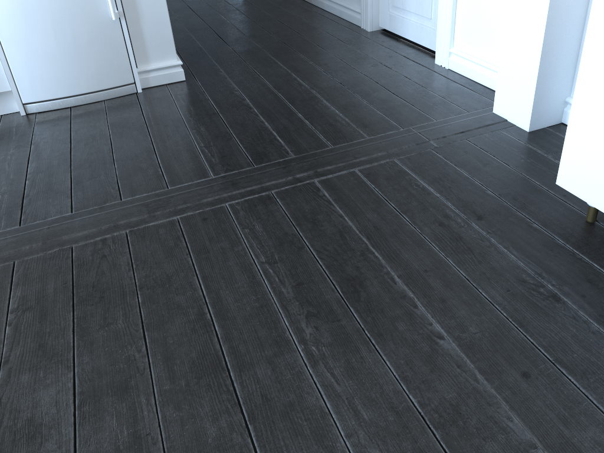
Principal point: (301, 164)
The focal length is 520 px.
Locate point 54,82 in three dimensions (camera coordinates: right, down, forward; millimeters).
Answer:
(-1287, -425, 2702)

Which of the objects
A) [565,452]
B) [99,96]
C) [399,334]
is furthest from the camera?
[99,96]

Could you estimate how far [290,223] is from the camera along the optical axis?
1.73 meters

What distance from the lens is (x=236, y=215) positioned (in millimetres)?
1794

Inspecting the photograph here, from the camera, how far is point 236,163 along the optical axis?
2122 mm

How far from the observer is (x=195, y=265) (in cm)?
158

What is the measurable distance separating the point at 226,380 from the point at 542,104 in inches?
65.6

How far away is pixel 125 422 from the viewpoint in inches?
44.8

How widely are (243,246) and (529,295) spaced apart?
838mm

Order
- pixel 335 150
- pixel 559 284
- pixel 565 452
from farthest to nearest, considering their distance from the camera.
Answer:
pixel 335 150, pixel 559 284, pixel 565 452

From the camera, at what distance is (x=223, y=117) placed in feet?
8.30

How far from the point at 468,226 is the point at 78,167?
1.57 metres

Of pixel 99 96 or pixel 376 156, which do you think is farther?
pixel 99 96

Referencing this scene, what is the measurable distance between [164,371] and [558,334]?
37.7 inches

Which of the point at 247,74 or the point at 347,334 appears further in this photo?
the point at 247,74

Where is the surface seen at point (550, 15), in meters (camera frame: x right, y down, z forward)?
(0.93, -0.56, 1.94)

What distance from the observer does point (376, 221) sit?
1.71 m

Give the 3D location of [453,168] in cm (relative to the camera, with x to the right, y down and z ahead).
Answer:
(57, 1, 197)

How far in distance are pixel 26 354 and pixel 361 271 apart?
2.99 feet

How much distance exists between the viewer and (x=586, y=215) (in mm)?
1658

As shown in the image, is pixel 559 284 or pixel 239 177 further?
pixel 239 177

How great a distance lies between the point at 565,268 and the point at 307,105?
1457 millimetres

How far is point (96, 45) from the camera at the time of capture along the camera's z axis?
8.86 feet
